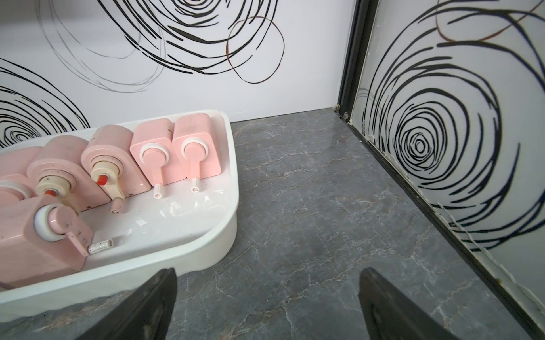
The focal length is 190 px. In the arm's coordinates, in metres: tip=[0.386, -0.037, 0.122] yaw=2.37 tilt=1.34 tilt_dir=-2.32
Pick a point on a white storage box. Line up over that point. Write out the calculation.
White storage box: pixel (206, 244)
Going straight down, the gripper lands at: (279, 335)
Offset right in the image ≈ -0.055 m
Offset up in the image ≈ 0.042 m
Image right, in the arm's axes = (cos(yaw), sin(yaw)) = (cos(2.37), sin(2.37)) = (-0.717, 0.697)
Image up, in the arm's axes = (-sin(yaw), cos(yaw)) = (-0.697, -0.717)
Move = offset right * image right + offset up * image up = -0.055 * (-0.717, 0.697) + 0.042 * (-0.697, -0.717) = (0.010, -0.068) m
Target = tip + move = (0.386, -0.037) + (0.010, -0.068) = (0.396, -0.105) m
Distance to move = sqrt(0.010^2 + (-0.068)^2) = 0.069 m
Lined up before the move (within 0.02 m)? 0.069 >= 0.02, so no
